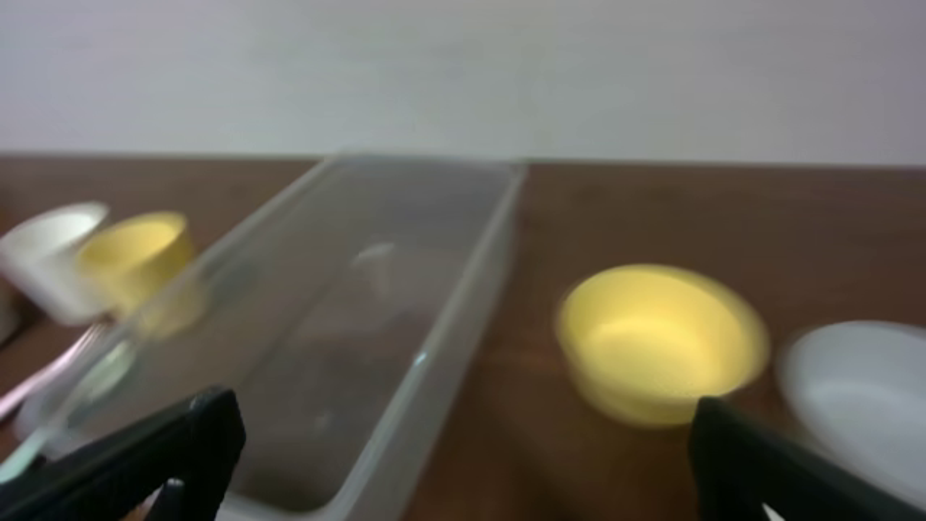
The distance separating the yellow bowl at (660, 332) from the fingertips is 30.5 cm.
The container at (355, 275) lies ahead of the gripper tips, along the gripper axis, by 33.1 cm.
Horizontally, the container at (355, 275) is offset from the gripper to the left.
